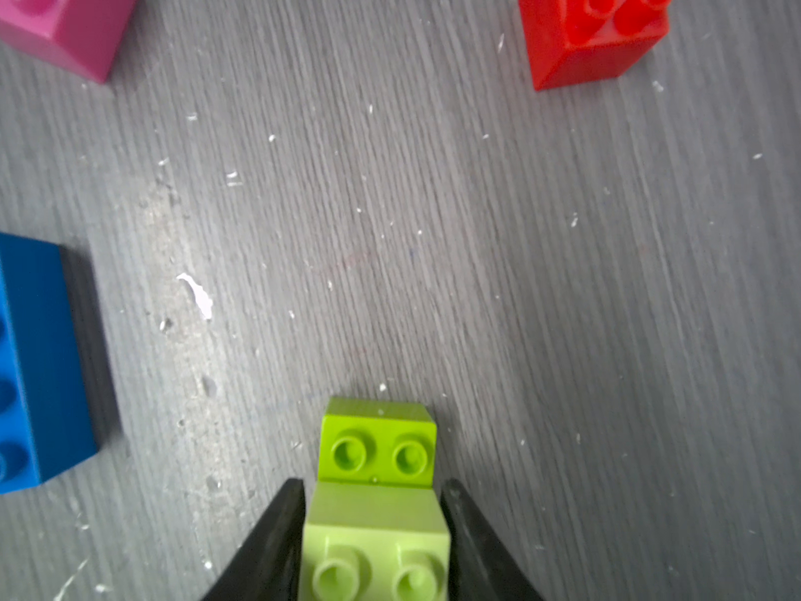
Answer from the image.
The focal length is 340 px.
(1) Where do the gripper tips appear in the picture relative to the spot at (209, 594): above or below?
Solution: above
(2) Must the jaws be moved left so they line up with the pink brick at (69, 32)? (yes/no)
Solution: yes
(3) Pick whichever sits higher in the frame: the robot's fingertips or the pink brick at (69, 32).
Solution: the pink brick at (69, 32)
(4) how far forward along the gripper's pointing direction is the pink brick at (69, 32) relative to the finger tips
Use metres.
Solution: around 0.051 metres
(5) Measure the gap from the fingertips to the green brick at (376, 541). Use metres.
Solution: around 0.024 metres
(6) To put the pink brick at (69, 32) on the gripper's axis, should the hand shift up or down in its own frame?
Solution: up
